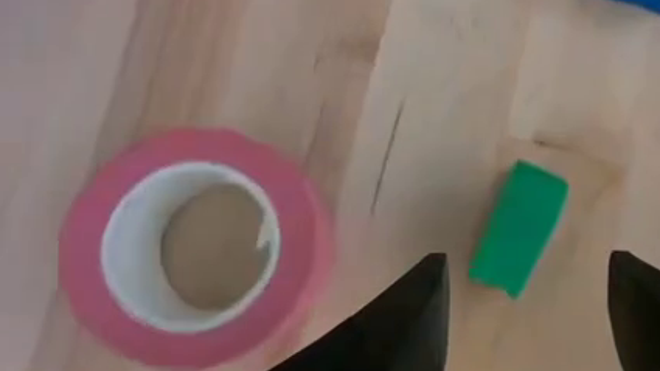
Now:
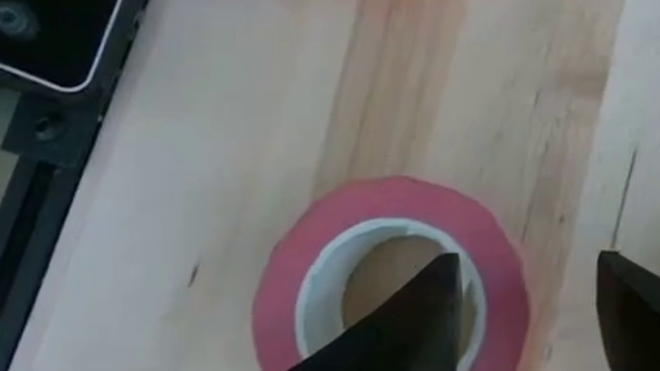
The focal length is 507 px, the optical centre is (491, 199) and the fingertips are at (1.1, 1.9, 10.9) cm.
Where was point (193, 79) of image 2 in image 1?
out of view
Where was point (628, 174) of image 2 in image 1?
[394, 125]
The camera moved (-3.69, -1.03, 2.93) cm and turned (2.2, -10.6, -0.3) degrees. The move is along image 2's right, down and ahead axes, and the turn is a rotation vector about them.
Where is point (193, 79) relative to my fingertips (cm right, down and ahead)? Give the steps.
In image 1: out of view, so can't triangulate
Estimated depth ≈ 14.6 cm
Right of the camera = (x − centre x) × depth / focal length = (193 − 491) × 14.6 / 507 = -8.6 cm
Down from the camera = (y − centre y) × depth / focal length = (79 − 199) × 14.6 / 507 = -3.5 cm
From the fingertips = (right, down, depth) − fingertips = (-8.6, -3.5, 14.6) − (1.1, 1.9, 10.9) = (-9.7, -5.4, 3.7) cm
Is that point where the fingertips would close? no
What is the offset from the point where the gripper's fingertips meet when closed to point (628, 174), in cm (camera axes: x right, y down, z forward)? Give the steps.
In image 1: (394, 125)
Lens distortion: small
Without the rotation = (394, 125) rotated by (-2.2, 10.6, 0.3) degrees = (490, 146)
Parallax in x = 490 − 628 = -138 px
Pixels from centre = 490 − 491 = -1 px
Depth = (focal length × move right − pixels from centre × move ahead) / parallax = (507 × (-3.69) − (-1) × 2.93) / (-138) = (-1870.83 − (-2.93)) / (-138) = -1867.9 / (-138) = 13.5 cm
Right of the camera = (x − centre x) × depth / focal length = (628 − 491) × 13.5 / 507 = 3.6 cm
Down from the camera = (y − centre y) × depth / focal length = (174 − 199) × 13.5 / 507 = -0.7 cm
From the fingertips = (right, down, depth) − fingertips = (3.6, -0.7, 13.5) − (1.1, 1.9, 10.9) = (2.5, -2.6, 2.6) cm
Is that point where the fingertips would close? no
